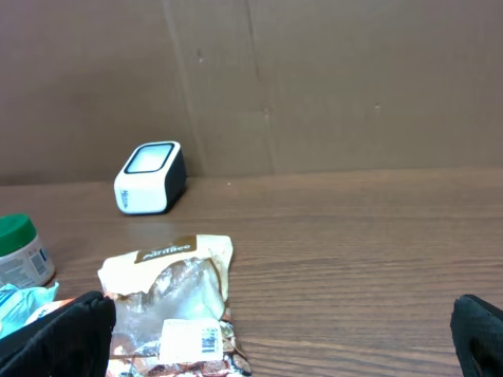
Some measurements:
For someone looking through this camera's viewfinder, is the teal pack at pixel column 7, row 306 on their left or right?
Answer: left
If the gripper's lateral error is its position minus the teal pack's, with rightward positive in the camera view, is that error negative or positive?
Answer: positive
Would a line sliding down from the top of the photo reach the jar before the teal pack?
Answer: yes
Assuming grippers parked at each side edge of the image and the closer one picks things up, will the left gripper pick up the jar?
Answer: yes
